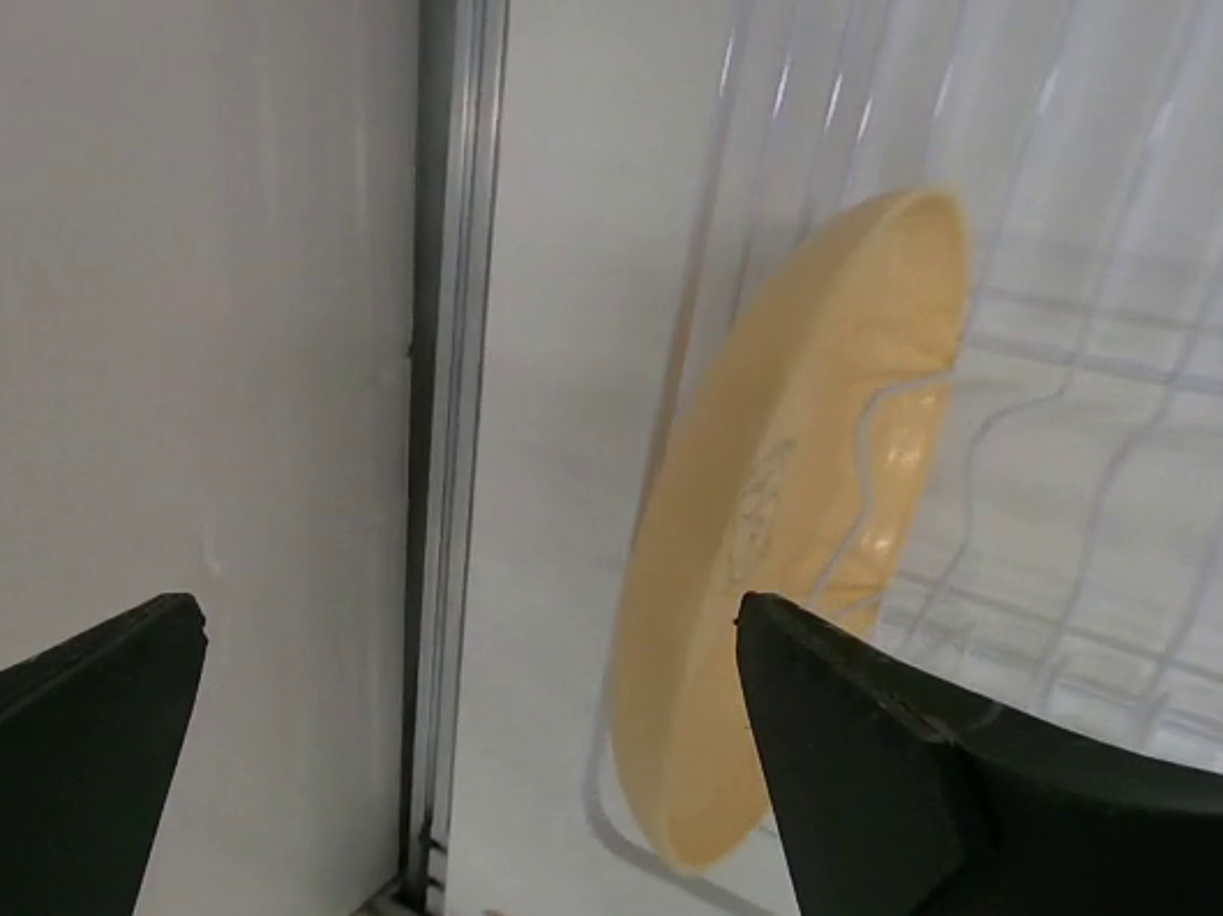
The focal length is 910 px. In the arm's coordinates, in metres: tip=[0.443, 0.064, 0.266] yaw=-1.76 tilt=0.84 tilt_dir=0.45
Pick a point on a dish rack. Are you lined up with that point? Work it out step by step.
Dish rack: at (1041, 81)
Going straight down, the gripper lands at: (657, 510)
Offset right in the picture ~ 0.055 m
Offset up in the picture ~ 0.114 m
Picture right, in the arm's axes = (cos(yaw), sin(yaw)) = (cos(-1.76), sin(-1.76)) = (-0.188, -0.982)
Picture up, in the arm's axes = (-sin(yaw), cos(yaw)) = (0.982, -0.188)
Move = offset right * picture right + offset up * picture up = 0.055 * (-0.188, -0.982) + 0.114 * (0.982, -0.188) = (0.102, -0.075) m
Goal = tip + move = (0.443, 0.064) + (0.102, -0.075) = (0.545, -0.011) m
Distance to move = sqrt(0.102**2 + (-0.075)**2) = 0.127 m
Lined up (within 0.02 m)? 0.127 >= 0.02, so no
